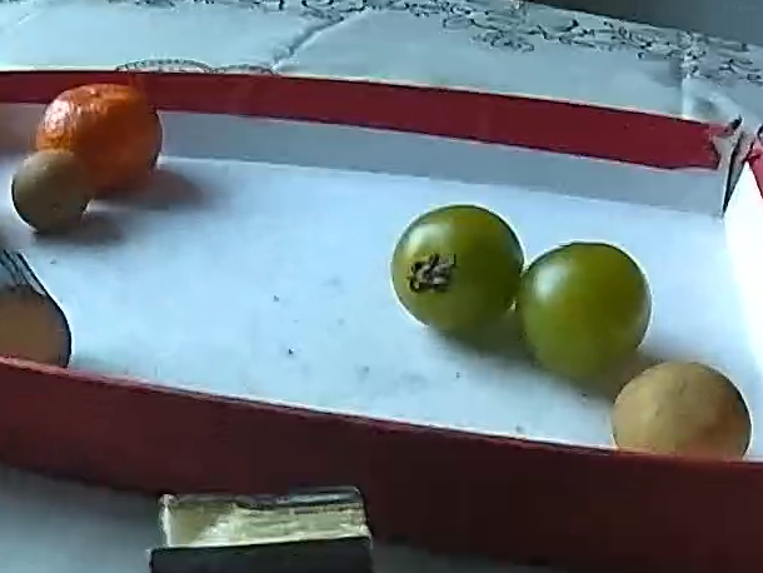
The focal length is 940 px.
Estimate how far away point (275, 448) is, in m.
0.176
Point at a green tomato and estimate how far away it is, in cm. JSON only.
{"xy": [457, 262], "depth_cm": 23.5}
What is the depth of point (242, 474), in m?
0.183
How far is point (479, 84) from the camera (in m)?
0.447
